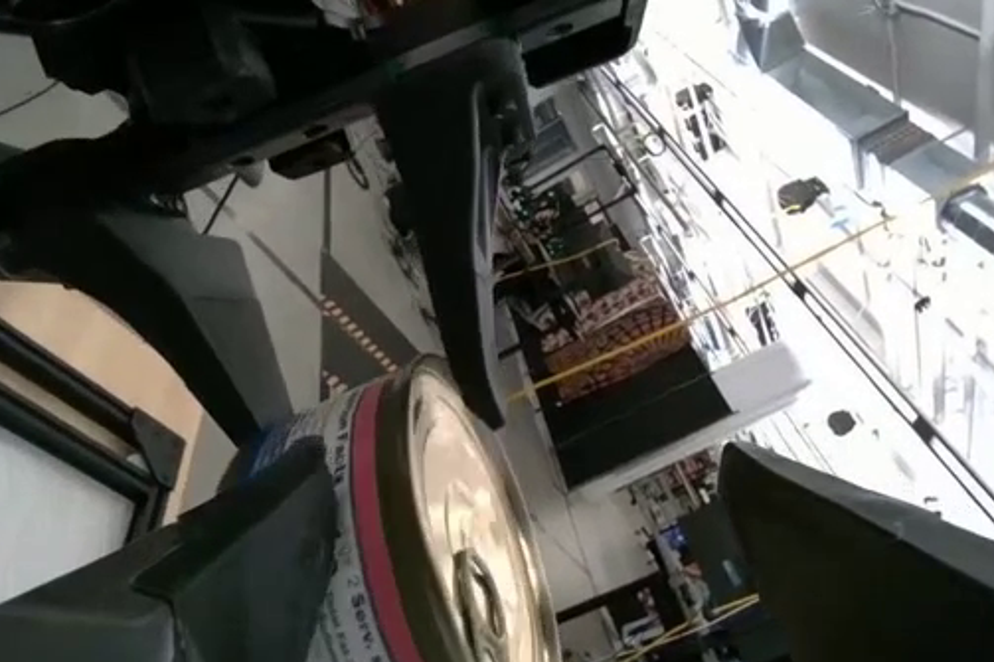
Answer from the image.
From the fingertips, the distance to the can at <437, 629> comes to 0.031 meters.
